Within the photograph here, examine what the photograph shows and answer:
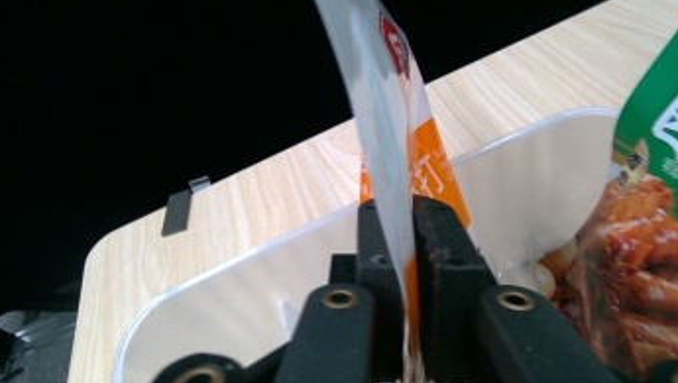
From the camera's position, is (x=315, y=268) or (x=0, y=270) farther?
(x=0, y=270)

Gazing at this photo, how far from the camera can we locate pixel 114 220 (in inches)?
37.43

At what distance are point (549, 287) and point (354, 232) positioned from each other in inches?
4.46

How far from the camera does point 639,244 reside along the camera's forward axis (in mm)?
149

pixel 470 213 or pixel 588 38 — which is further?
pixel 588 38

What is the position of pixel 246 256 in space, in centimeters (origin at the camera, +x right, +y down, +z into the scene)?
(-4.0, 2.8, 18.8)

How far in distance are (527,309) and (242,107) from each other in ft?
2.668

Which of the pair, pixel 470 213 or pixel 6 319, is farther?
pixel 6 319

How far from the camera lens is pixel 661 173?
0.145 metres

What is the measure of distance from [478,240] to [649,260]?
89 mm

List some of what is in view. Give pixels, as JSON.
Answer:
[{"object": "clear bin", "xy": [238, 287]}, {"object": "orange snack packet", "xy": [390, 110]}]

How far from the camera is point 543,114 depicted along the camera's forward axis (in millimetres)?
309

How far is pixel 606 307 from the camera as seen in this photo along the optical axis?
160 millimetres

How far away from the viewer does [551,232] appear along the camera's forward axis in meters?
0.231

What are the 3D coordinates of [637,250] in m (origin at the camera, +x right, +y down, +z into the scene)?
(0.109, 0.022, 0.150)

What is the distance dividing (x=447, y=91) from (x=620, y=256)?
233mm

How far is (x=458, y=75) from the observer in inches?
14.65

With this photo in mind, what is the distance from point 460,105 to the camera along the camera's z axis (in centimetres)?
34.6
